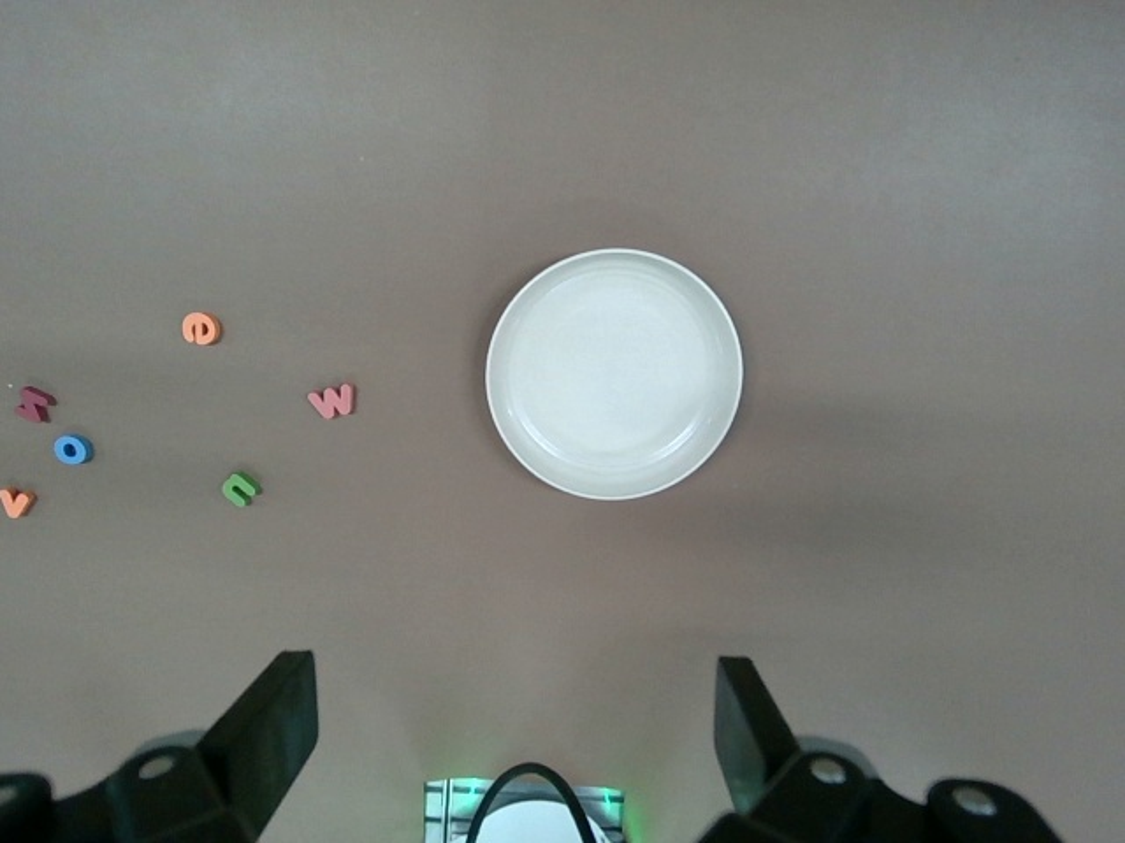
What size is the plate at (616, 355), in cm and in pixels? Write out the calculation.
Real size ≈ 19.8 cm
Edge pixels: (523, 464), (704, 283)
Apparent size = √((704 − 523)² + (464 − 283)²) = 256 px
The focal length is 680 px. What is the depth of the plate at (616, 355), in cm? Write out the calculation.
Depth = focal length × real size / apparent size = 680 × 19.8 / 256 = 52.6 cm
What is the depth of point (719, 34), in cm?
47.8
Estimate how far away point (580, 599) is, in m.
0.605
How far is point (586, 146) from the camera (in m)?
0.498
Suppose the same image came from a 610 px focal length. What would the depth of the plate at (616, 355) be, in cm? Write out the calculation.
Depth = focal length × real size / apparent size = 610 × 19.8 / 256 = 47.2 cm
